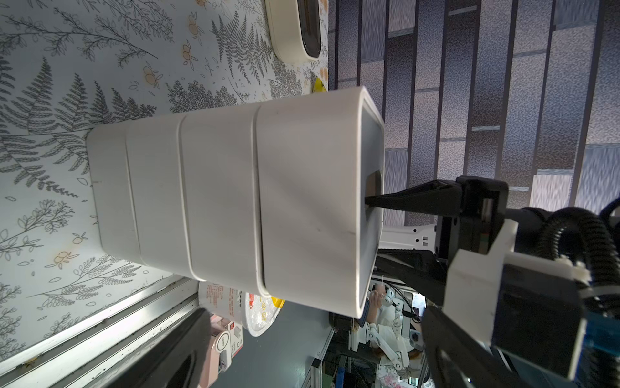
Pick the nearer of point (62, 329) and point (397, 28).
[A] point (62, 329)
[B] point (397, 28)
A

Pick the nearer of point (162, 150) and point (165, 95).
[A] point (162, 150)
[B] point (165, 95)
A

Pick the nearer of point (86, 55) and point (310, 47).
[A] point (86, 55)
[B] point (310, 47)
A

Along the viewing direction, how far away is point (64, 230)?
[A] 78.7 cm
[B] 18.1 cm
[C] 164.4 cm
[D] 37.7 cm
B

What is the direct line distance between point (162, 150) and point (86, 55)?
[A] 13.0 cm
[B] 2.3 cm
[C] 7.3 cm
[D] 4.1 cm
A

